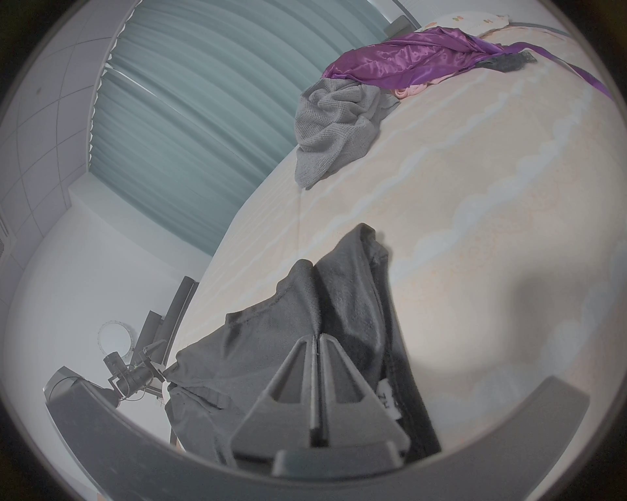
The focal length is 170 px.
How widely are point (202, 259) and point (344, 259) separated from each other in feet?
9.12

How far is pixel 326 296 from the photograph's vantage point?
0.361 feet

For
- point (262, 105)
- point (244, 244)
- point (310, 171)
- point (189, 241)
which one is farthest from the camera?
point (189, 241)

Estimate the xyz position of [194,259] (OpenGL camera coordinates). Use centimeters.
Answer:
(-175.3, -13.5, -219.9)

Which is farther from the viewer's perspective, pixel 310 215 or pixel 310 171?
pixel 310 171

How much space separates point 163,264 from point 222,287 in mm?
2314

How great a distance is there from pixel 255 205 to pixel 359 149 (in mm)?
554

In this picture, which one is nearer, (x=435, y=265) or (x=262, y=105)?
(x=435, y=265)

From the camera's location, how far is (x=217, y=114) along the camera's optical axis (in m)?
1.04

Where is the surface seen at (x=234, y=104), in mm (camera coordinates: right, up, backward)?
(-619, 1163, -1006)

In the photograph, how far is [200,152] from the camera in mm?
1279

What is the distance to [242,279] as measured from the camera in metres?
0.29

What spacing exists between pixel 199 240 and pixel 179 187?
2.857 ft

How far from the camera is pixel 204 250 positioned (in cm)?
231.6

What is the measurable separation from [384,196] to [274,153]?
1.51 meters

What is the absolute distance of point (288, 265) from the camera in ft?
0.63

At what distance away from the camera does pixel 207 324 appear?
328 millimetres

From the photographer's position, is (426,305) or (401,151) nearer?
(426,305)

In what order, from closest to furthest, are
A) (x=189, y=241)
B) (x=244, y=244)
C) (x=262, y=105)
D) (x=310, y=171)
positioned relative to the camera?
1. (x=310, y=171)
2. (x=244, y=244)
3. (x=262, y=105)
4. (x=189, y=241)

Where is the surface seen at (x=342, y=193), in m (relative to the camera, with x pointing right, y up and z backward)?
(0.034, 0.066, -0.188)

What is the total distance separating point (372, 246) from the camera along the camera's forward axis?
102 mm

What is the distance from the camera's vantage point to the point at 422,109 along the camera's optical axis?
160 millimetres

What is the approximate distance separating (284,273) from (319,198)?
4.45 inches
